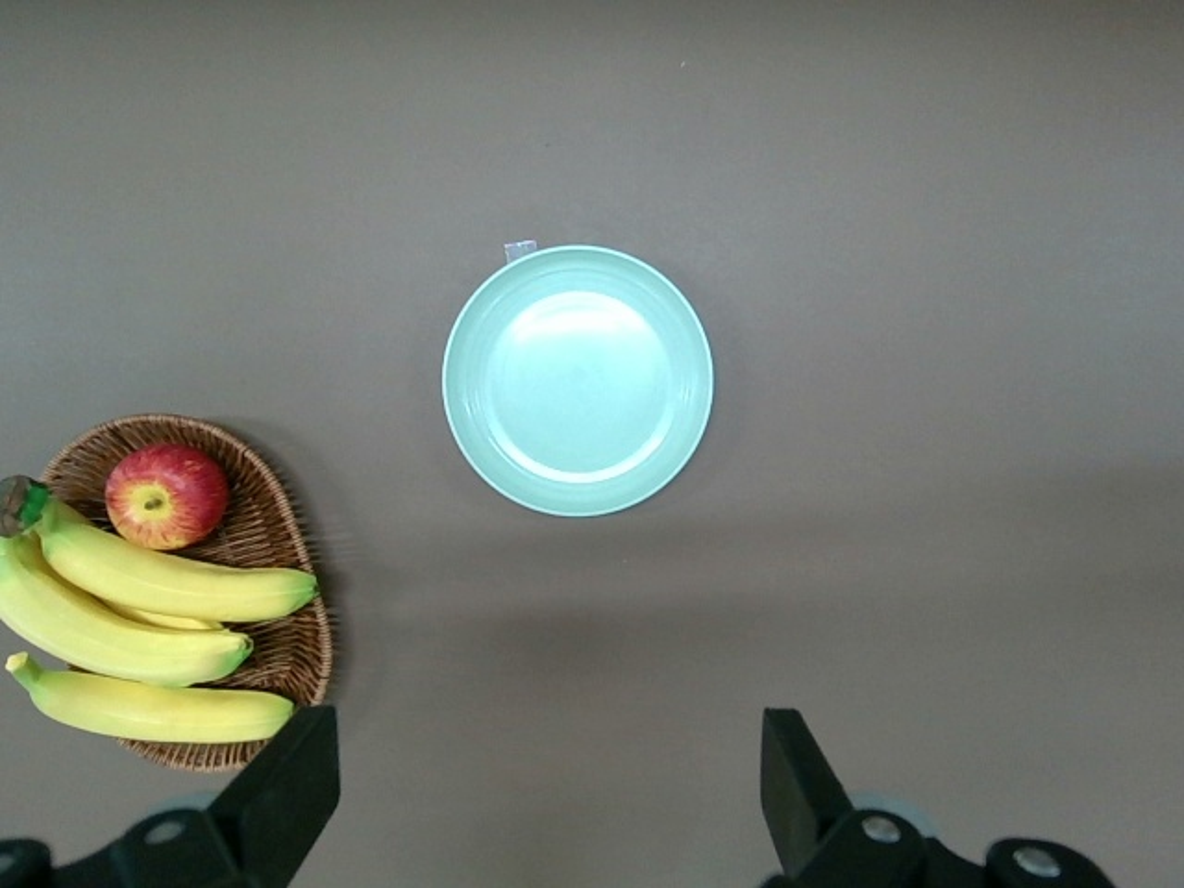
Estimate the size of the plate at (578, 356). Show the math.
True span ≈ 19.7 cm
Edge pixels: (577, 246), (577, 515)
Span in the image = 515 - 246 = 269 px
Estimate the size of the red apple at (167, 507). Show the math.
True span ≈ 7.5 cm
Edge pixels: (167, 443), (167, 548)
Span in the image = 548 - 443 = 105 px
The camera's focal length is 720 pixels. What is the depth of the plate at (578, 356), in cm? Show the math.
Distance from the camera = focal length * true span / span in the image = 720 * 19.7 / 269 = 52.7 cm
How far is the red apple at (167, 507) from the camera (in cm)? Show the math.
Distance from the camera = focal length * true span / span in the image = 720 * 7.5 / 105 = 51.4 cm
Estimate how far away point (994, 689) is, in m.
0.566
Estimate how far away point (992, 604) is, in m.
0.559
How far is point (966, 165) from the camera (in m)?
0.525
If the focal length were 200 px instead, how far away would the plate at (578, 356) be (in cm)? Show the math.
Distance from the camera = focal length * true span / span in the image = 200 * 19.7 / 269 = 14.6 cm
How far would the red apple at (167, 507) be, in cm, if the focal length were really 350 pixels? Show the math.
Distance from the camera = focal length * true span / span in the image = 350 * 7.5 / 105 = 25.0 cm
